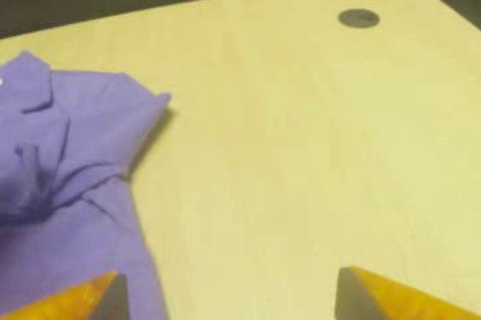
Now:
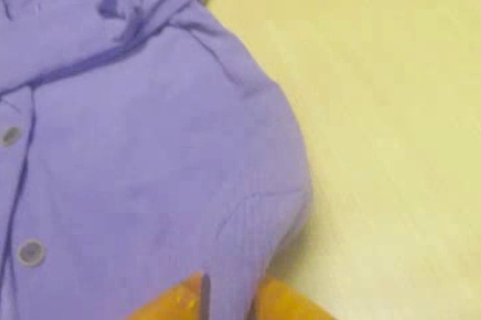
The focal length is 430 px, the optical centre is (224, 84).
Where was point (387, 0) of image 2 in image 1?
[342, 207]
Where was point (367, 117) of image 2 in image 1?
out of view
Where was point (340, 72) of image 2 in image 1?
[250, 311]
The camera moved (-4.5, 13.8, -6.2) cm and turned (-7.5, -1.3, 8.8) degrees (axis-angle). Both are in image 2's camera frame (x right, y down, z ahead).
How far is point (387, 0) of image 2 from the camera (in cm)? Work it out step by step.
Same point in image 1: (342, 207)
Lens distortion: too large to triangulate
Depth by eye ≈ 37.4 cm
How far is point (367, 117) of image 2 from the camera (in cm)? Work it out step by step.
Same point in image 1: out of view, so can't triangulate
Depth by eye ≈ 28.5 cm
